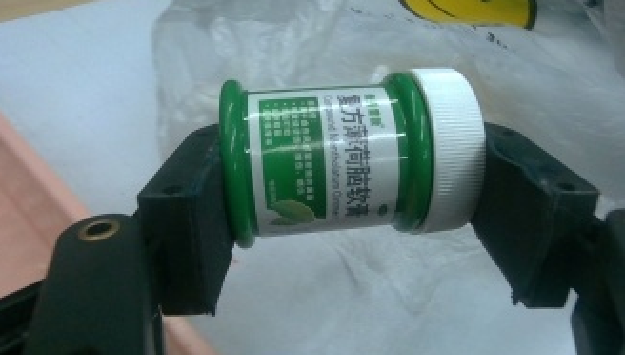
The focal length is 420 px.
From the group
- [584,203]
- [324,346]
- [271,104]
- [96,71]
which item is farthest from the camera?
[96,71]

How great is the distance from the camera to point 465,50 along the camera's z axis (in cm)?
41.9

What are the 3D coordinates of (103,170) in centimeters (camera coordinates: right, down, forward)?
(-13.0, -0.4, 26.3)

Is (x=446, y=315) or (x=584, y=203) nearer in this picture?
(x=584, y=203)

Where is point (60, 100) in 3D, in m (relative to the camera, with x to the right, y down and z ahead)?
(-0.179, -0.055, 0.300)

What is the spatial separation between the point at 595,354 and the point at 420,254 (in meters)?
0.188

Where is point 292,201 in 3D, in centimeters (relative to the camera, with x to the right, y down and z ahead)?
(-0.4, 0.5, 8.2)

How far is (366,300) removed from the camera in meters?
0.222

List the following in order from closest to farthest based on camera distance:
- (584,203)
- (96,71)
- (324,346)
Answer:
(584,203)
(324,346)
(96,71)

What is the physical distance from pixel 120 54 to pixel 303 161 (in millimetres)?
323

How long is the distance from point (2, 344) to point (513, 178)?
85 millimetres

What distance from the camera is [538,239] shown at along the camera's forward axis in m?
0.066

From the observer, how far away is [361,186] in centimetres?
8.2

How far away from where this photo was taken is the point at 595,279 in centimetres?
6.0

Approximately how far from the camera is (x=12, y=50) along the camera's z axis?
1.092 feet

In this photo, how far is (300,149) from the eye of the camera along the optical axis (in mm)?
79

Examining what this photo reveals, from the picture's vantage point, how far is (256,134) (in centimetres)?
8.0

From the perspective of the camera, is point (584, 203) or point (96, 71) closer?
point (584, 203)

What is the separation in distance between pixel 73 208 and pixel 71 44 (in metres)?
0.264

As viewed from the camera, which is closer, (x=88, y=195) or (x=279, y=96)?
(x=279, y=96)

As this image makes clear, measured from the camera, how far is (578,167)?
0.318m

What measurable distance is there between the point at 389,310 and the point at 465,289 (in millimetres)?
49

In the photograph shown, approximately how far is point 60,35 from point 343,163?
1.213 ft
